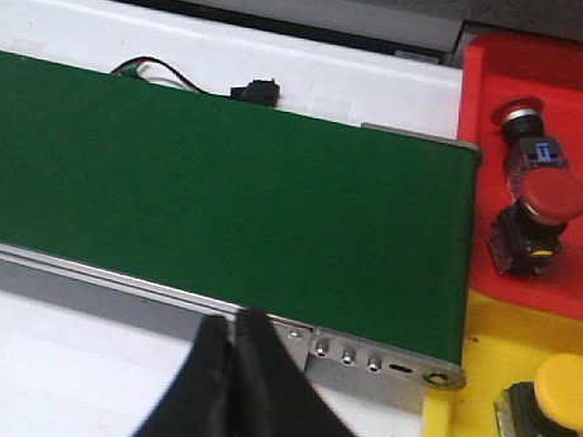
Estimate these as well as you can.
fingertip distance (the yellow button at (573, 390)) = 26.2 centimetres.
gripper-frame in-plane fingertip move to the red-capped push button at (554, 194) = Right: 18.9 centimetres and down: 6.5 centimetres.
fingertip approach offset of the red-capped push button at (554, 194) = 25.8 centimetres.
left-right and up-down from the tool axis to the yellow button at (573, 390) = Right: 16.3 centimetres and down: 12.9 centimetres.
